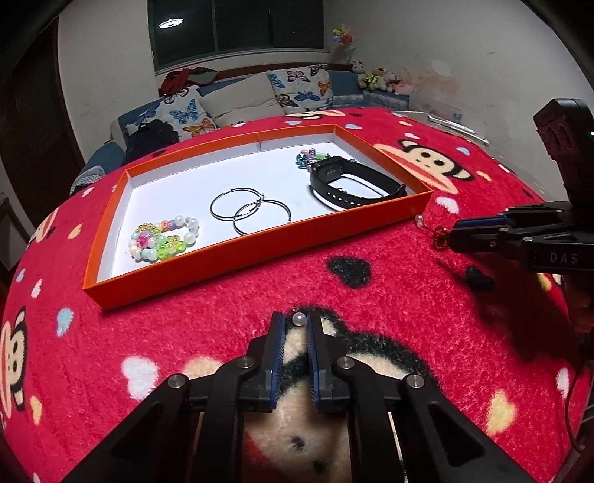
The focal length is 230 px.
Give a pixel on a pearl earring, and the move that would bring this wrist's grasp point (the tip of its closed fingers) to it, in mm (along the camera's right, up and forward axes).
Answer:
(299, 318), offset (1, 0, 2)

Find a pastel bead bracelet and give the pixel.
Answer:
[163,238]

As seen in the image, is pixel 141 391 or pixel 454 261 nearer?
pixel 141 391

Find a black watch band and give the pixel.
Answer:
(353, 184)

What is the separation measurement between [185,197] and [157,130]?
1.312m

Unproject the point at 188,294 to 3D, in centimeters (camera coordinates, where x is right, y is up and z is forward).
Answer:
(-7.7, -2.5, 14.7)

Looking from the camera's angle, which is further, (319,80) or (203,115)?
(319,80)

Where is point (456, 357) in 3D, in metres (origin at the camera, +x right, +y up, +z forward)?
(0.101, -0.062, 0.110)

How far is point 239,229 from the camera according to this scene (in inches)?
7.29

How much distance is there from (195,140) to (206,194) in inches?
9.04

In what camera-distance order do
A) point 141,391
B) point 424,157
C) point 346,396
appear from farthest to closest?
1. point 424,157
2. point 141,391
3. point 346,396

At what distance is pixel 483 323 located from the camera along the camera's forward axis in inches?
4.80

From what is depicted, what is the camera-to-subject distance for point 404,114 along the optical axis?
0.516 metres

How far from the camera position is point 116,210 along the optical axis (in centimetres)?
18.8

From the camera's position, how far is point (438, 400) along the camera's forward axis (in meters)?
0.053

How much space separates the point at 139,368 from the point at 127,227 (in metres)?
0.155

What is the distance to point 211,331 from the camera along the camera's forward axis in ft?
0.426

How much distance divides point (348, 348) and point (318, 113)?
48.4 cm

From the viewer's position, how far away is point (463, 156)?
311 mm

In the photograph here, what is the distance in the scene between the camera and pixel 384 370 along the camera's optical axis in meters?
0.112

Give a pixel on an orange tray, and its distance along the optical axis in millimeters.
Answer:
(260, 256), 157 millimeters
